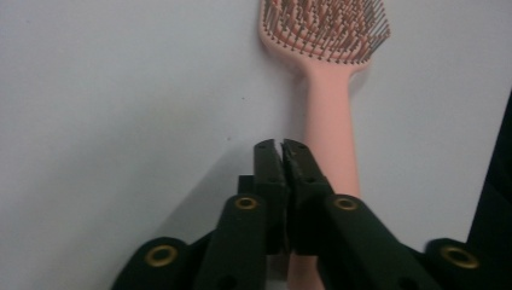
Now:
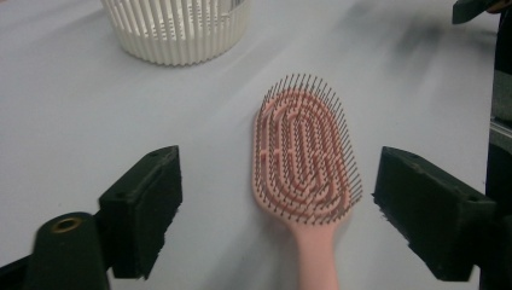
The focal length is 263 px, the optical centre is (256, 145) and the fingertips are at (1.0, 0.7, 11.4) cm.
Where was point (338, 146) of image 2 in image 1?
[362, 1]
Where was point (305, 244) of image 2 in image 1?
[318, 78]
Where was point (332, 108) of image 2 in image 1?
out of view
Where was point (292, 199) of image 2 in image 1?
[305, 39]
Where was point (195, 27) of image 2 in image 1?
out of view
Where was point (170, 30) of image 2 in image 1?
out of view
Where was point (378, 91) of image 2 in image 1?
out of view
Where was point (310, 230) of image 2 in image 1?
[325, 66]
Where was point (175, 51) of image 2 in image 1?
out of view
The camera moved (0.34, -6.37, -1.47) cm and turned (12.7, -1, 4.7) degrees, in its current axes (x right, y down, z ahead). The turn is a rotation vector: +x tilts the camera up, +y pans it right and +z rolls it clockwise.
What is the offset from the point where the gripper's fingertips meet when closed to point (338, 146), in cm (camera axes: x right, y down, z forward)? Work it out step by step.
Same point in image 1: (362, 1)
Lens distortion: small
Corrected for the turn = (362, 1) rotated by (-12.7, 1, -4.7) degrees = (349, 61)
Shift in y = 61 - 146 = -85 px
Pixels from centre = 61 - 145 = -84 px
Depth = (focal length * move down - pixels from centre * move ahead) / shift = (263 * (-6.37) - (-84) * (-1.47)) / (-85) = (-1675.31 - 123.48) / (-85) = -1798.79 / (-85) = 21.2 cm
Right of the camera = (x - centre x) * depth / focal length = (338 - 256) * 21.2 / 263 = 6.6 cm
Down from the camera = (y - centre y) * depth / focal length = (146 - 145) * 21.2 / 263 = 0.1 cm
From the fingertips = (right, down, depth) - fingertips = (6.6, 0.1, 21.2) - (1.0, 0.7, 11.4) = (5.6, -0.6, 9.8) cm
If I closed now, would that point be between the fingertips? no
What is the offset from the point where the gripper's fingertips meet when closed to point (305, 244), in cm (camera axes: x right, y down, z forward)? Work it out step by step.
Same point in image 1: (318, 78)
Lens distortion: small
Corrected for the turn = (318, 78) rotated by (-12.7, 1, -4.7) degrees = (318, 133)
Shift in y = 133 - 244 = -111 px
Pixels from centre = 133 - 145 = -12 px
Depth = (focal length * move down - pixels from centre * move ahead) / shift = (263 * (-6.37) - (-12) * (-1.47)) / (-111) = (-1675.31 - 17.64) / (-111) = -1692.95 / (-111) = 15.3 cm
Right of the camera = (x - centre x) * depth / focal length = (305 - 256) * 15.3 / 263 = 2.9 cm
Down from the camera = (y - centre y) * depth / focal length = (244 - 145) * 15.3 / 263 = 5.8 cm
From the fingertips = (right, down, depth) - fingertips = (2.9, 5.8, 15.3) - (1.0, 0.7, 11.4) = (1.9, 5.1, 3.9) cm
If I closed now, would that point be between the fingertips? no
